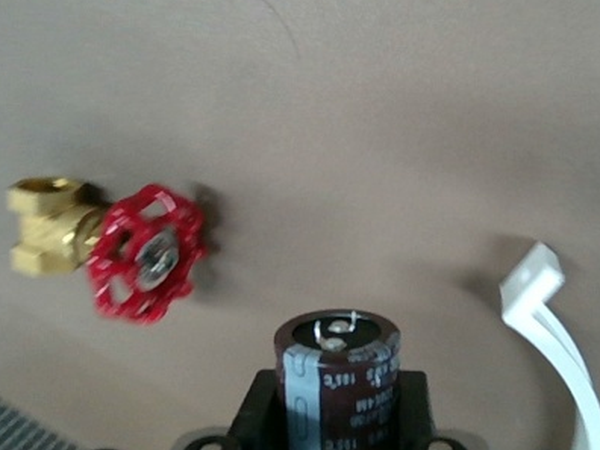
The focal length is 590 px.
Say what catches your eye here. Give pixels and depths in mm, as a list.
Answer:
- red-handled brass valve [146,253]: 212 mm
- dark brown capacitor [338,417]: 130 mm

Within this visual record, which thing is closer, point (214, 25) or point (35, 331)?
point (214, 25)

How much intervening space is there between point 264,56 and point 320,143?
0.038m

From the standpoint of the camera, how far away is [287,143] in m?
0.225

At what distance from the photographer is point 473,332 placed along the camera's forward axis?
230mm

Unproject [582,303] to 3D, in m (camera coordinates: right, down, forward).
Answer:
(0.109, 0.031, 0.215)

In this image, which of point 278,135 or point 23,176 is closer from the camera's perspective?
point 278,135

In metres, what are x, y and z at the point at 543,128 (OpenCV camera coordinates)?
(0.087, -0.035, 0.200)

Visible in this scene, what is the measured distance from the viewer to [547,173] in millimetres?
204

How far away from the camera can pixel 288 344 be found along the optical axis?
5.34 inches

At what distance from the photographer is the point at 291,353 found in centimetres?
13.1

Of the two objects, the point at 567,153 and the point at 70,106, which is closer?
the point at 567,153

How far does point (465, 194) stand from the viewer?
0.701ft

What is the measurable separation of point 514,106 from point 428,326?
3.65 inches

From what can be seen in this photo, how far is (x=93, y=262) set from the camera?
0.667ft

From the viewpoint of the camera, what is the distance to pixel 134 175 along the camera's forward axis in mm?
245

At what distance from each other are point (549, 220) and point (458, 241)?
0.035 m

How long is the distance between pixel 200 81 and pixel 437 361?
145mm
